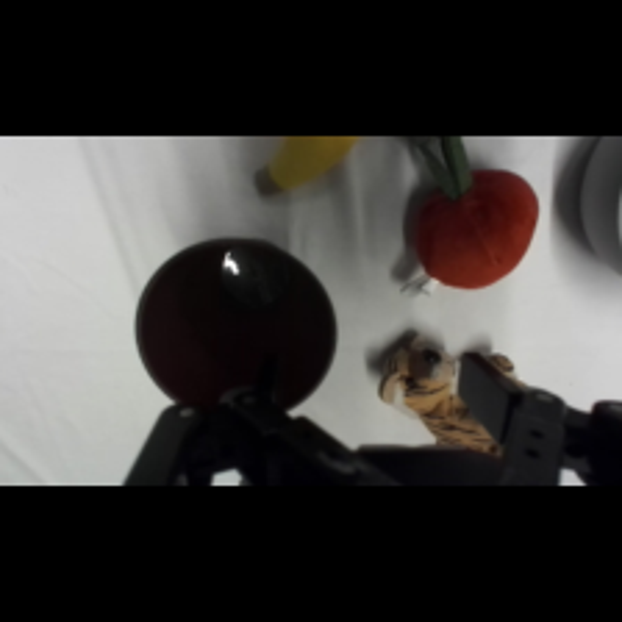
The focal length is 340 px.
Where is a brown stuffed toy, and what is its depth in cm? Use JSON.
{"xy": [423, 373], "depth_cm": 26.5}
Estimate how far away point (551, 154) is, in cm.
25.8
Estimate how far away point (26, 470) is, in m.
0.323
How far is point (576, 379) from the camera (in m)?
0.331
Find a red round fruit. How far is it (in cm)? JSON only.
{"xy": [476, 240], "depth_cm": 21.2}
